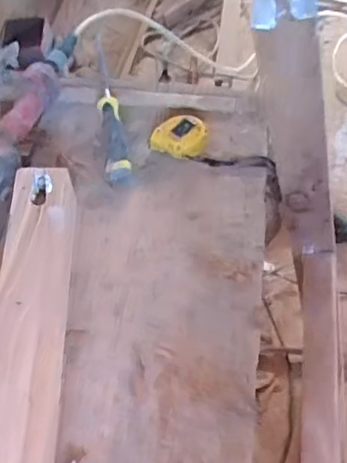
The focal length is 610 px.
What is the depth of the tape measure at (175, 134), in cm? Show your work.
Edges: (150, 137), (208, 137)
Real span across the line of sight ≈ 7.2 cm
Apparent span = 208 − 150 = 58 px
Distance from the camera = focal length × real span / apparent span = 610 × 7.2 / 58 = 75.7 cm
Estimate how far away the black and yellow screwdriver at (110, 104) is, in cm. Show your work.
Edges: (99, 37), (116, 185)
Real span across the line of sight ≈ 19.3 cm
Apparent span = √((116 − 99)² + (185 − 37)²) = 149 px
Distance from the camera = focal length × real span / apparent span = 610 × 19.3 / 149 = 79.0 cm
